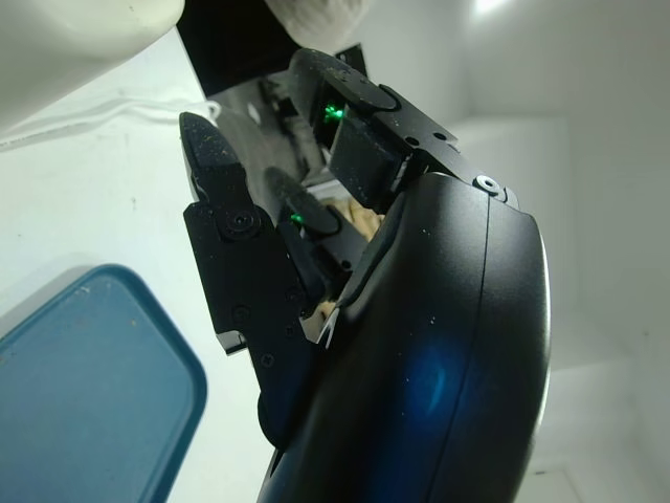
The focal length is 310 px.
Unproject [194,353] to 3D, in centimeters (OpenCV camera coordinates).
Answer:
(-12.0, 10.0, 29.3)

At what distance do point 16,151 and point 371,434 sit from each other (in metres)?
0.268

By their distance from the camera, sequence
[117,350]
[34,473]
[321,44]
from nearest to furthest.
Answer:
[34,473] < [117,350] < [321,44]

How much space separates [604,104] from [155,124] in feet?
11.323

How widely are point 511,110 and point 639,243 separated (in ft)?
5.912

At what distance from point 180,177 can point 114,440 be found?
0.891ft

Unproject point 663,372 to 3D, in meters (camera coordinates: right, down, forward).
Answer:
(2.898, 1.078, 2.563)

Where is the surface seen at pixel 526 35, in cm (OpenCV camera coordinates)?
(195.6, -203.3, 298.7)

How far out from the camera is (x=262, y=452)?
0.376 m

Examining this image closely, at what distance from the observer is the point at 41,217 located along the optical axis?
0.206 meters

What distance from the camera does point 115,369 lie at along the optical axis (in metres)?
0.226

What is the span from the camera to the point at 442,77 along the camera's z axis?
364.6cm

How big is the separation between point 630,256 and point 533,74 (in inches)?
74.90

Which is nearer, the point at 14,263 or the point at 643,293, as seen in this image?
the point at 14,263

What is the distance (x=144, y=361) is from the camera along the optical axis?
0.251 m

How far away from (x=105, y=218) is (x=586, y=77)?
361.8 centimetres

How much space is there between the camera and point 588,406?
116.94 inches

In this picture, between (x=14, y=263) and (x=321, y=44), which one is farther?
(x=321, y=44)

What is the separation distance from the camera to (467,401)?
2.10 inches

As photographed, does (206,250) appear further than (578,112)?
No

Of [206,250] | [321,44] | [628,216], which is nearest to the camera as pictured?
[206,250]

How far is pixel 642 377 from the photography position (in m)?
2.760

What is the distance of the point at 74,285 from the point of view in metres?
0.209
